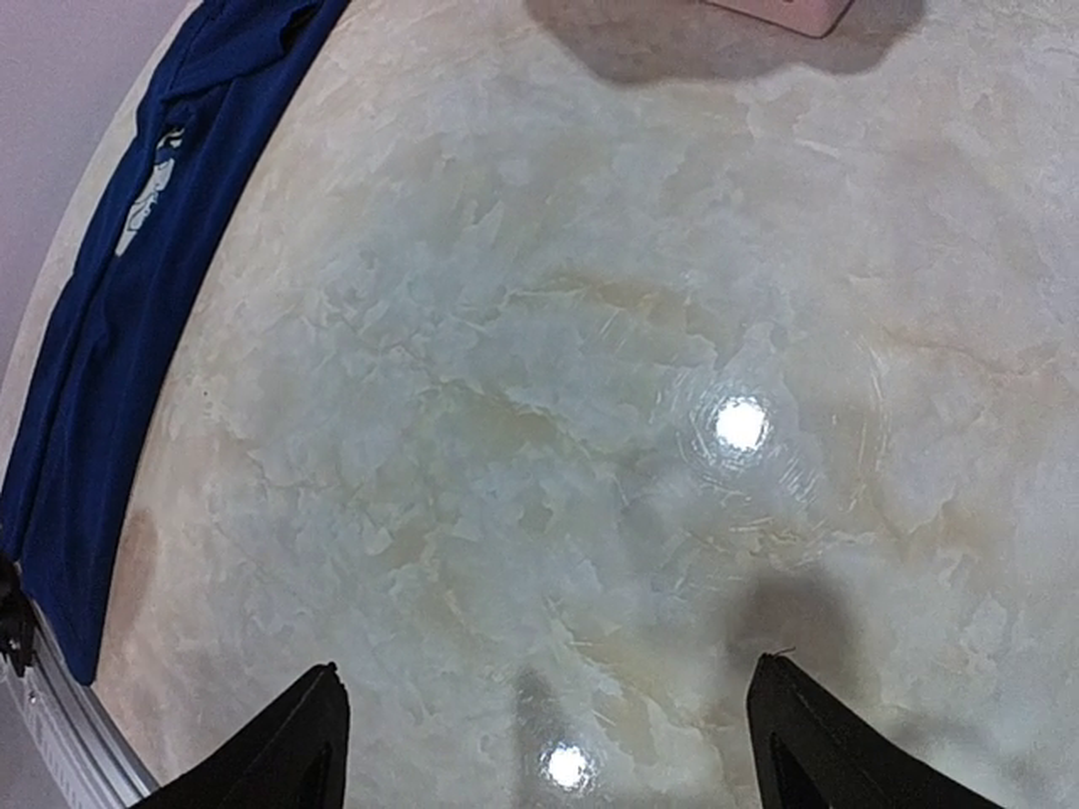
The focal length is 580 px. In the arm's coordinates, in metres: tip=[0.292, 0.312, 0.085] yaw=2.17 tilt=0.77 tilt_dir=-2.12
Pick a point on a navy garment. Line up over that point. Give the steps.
Navy garment: at (238, 59)
Where the gripper would land: (643, 635)
Gap right in the image ≈ -0.240 m
Gap up in the image ≈ 0.338 m
Image right, in the arm's axes = (cos(yaw), sin(yaw)) = (cos(2.17), sin(2.17)) = (-0.564, 0.826)
Image up, in the arm's axes = (-sin(yaw), cos(yaw)) = (-0.826, -0.564)
Move = gap right · image right + gap up · image up = -0.240 · (-0.564, 0.826) + 0.338 · (-0.826, -0.564) = (-0.144, -0.389) m
New position = tip + move = (0.292, 0.312) + (-0.144, -0.389) = (0.148, -0.077) m
Distance to move = √((-0.144)² + (-0.389)²) = 0.415 m
Lined up before the move (within 0.02 m)? 0.415 ≥ 0.02, so no
